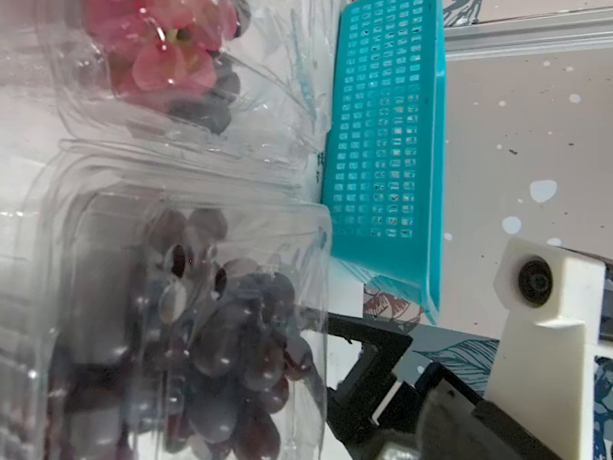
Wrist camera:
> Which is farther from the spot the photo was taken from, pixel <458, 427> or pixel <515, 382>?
Pixel <515, 382>.
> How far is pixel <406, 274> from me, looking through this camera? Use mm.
Approximately 440 mm.
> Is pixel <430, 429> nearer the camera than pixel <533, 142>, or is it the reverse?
Pixel <430, 429>.
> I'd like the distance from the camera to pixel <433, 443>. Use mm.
Approximately 106 mm.
